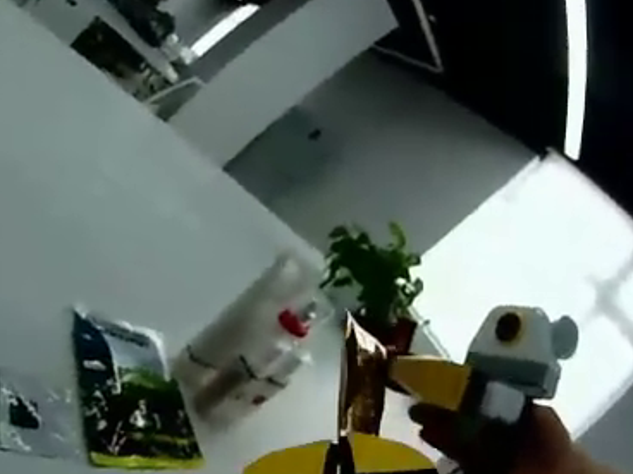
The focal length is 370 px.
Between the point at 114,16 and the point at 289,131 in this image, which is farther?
the point at 289,131

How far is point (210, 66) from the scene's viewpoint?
272.4 cm

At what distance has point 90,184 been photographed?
1.518 ft

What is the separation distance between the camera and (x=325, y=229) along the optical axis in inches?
124.54

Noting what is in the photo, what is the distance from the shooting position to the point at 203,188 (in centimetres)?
95.8

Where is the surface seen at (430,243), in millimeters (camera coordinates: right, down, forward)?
(875, 37, 2698)

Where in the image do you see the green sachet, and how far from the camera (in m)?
[129, 395], 0.268 m

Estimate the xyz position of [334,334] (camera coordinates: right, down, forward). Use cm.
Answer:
(5.1, 27.5, 100.8)

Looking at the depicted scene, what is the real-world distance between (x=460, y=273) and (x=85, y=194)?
250.6 centimetres

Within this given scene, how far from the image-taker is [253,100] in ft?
9.606

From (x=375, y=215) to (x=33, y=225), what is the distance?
2816 millimetres

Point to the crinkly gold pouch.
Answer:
(360, 375)

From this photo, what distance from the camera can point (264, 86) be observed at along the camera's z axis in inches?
113.45

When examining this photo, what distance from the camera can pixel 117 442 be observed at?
8.69 inches

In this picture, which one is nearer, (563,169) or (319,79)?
(563,169)

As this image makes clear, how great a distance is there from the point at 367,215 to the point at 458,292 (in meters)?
1.010

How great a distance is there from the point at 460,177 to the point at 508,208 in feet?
1.603

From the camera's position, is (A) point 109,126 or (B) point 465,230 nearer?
(A) point 109,126

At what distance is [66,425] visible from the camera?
0.193 m
